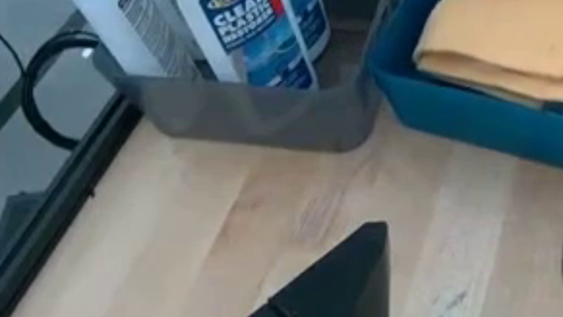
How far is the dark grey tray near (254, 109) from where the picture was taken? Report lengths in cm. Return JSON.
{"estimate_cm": 43.9}
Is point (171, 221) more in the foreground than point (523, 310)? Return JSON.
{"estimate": false}
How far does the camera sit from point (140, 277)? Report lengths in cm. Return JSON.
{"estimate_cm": 45.3}
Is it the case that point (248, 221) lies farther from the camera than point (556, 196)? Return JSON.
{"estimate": true}
